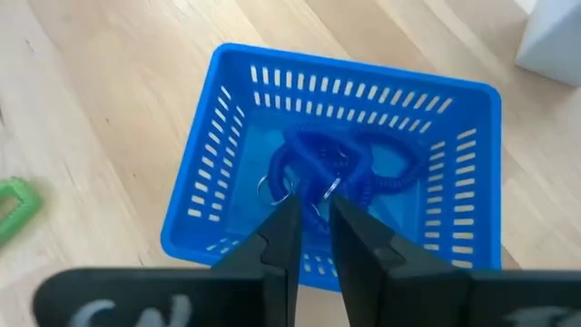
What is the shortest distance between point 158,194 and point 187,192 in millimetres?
64

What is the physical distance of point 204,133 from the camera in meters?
0.149

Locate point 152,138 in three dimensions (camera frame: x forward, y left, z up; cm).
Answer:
(20.0, 9.4, 1.6)

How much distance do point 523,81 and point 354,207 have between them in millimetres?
203

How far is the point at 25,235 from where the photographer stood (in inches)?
7.21

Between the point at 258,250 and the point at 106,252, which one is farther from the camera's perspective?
the point at 106,252

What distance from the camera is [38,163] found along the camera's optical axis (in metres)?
0.196

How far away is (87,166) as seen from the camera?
19.5 cm

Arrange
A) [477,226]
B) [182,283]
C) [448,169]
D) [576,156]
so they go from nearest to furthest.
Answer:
[182,283] → [477,226] → [448,169] → [576,156]

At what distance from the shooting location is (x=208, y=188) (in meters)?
0.157

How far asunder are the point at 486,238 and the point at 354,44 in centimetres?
15.5

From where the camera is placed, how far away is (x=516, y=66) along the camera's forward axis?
0.700 feet

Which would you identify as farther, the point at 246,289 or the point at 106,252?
the point at 106,252

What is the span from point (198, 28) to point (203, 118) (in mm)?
115

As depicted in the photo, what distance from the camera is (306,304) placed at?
6.77 inches

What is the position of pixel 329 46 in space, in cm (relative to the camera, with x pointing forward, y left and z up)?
(21.9, -3.0, 8.6)

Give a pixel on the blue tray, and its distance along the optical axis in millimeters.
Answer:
(215, 136), 159 millimeters

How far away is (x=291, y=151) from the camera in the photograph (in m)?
0.181
